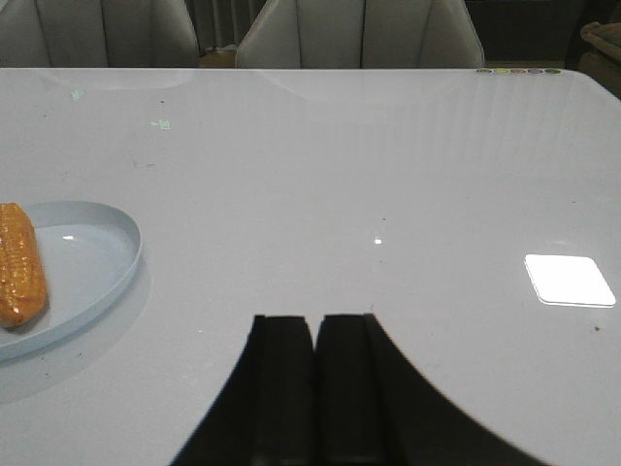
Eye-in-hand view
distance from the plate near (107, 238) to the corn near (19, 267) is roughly 0.094 metres
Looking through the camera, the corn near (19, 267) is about 0.341 metres away.
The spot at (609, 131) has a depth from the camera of 0.599 metres.
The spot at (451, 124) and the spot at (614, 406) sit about 0.425 metres from each other.
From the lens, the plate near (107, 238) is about 0.430 metres away.
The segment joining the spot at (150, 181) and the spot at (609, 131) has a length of 0.555 metres.
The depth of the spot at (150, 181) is 0.518 metres.
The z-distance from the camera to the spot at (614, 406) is 0.276 metres.
